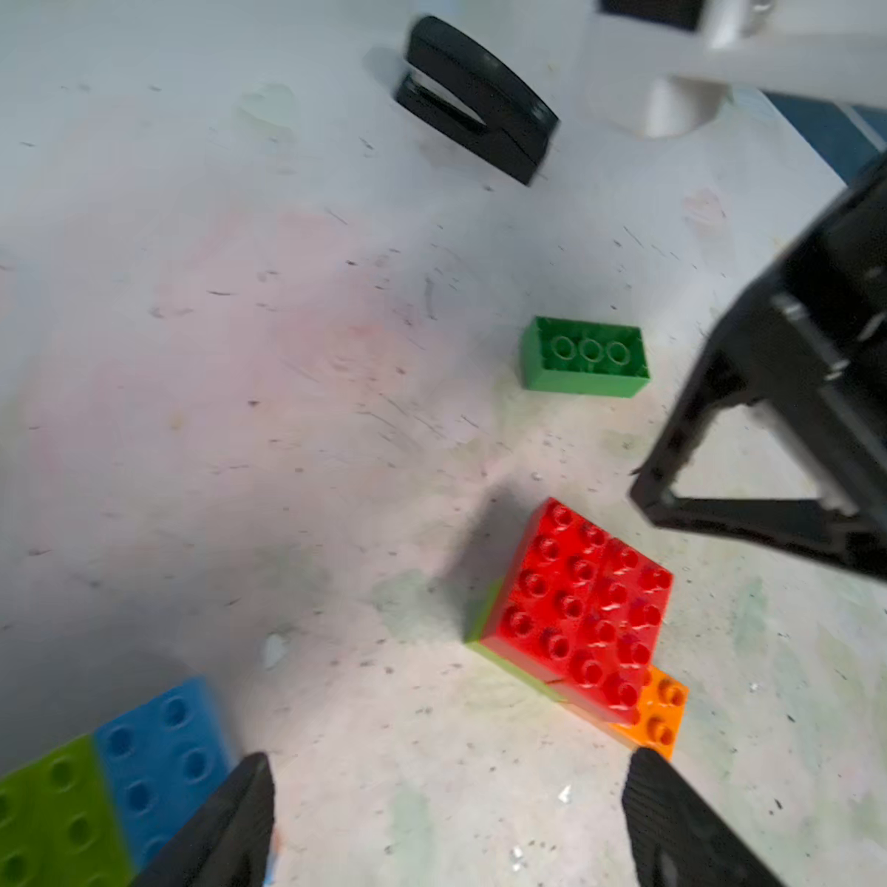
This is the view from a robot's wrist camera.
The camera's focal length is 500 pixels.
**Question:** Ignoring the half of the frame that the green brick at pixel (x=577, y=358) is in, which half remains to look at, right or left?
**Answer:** left

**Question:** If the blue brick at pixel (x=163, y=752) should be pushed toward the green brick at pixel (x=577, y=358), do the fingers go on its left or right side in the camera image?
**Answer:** left

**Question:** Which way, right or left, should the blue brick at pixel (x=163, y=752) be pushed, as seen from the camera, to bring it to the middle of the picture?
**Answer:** right

